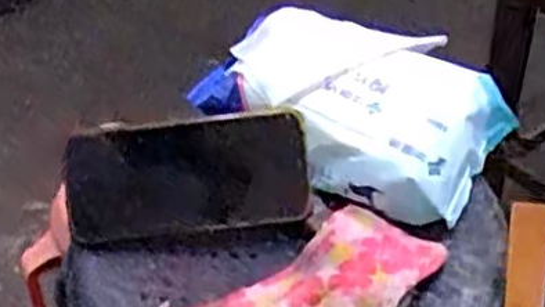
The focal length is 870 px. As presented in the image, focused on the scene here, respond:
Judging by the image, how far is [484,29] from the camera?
1.045 metres

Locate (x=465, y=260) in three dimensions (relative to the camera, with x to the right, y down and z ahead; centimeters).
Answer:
(12.1, 6.7, 55.4)

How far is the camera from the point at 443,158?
0.562 meters

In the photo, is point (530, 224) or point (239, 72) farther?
point (239, 72)

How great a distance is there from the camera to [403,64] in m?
0.618

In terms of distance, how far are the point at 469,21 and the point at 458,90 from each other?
0.474 meters

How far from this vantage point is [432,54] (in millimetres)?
630

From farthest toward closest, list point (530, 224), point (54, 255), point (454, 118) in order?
point (54, 255) → point (454, 118) → point (530, 224)

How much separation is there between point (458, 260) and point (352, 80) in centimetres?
14.0

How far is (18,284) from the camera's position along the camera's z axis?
1.221 m

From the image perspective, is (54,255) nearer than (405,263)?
No

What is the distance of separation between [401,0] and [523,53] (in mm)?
177

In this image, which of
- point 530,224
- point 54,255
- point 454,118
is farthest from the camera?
point 54,255

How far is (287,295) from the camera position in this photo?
1.788ft

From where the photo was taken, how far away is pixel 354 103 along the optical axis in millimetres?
596

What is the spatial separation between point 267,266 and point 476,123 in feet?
0.553

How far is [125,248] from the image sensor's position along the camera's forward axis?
0.578 meters

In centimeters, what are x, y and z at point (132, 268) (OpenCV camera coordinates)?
(-9.2, 7.6, 56.6)

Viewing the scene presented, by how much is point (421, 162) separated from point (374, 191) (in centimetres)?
3.7

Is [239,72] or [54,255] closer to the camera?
[239,72]

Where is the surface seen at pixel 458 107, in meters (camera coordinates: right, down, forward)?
(0.123, -0.031, 0.586)

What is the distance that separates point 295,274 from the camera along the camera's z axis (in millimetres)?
552

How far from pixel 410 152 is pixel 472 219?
0.064 metres
